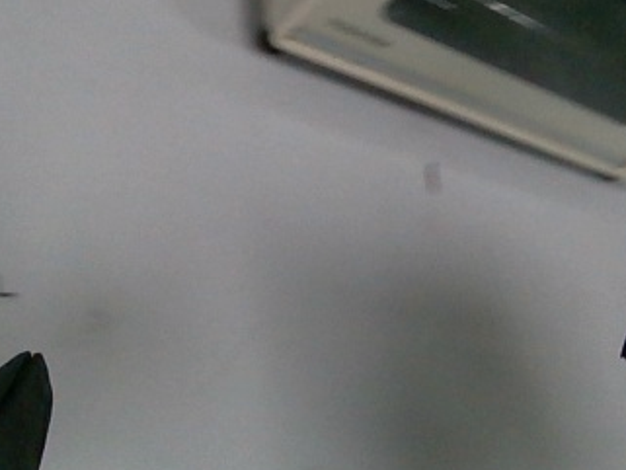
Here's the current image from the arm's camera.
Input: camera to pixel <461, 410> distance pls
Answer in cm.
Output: Approximately 40.3 cm
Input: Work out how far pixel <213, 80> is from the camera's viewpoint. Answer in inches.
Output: Approximately 15.7 in
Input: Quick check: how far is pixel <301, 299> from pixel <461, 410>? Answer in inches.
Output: Approximately 4.1 in
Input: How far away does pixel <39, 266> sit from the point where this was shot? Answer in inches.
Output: Approximately 12.0 in
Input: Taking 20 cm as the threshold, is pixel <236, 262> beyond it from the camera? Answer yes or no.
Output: Yes
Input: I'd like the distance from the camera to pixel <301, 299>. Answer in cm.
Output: Approximately 37.3 cm
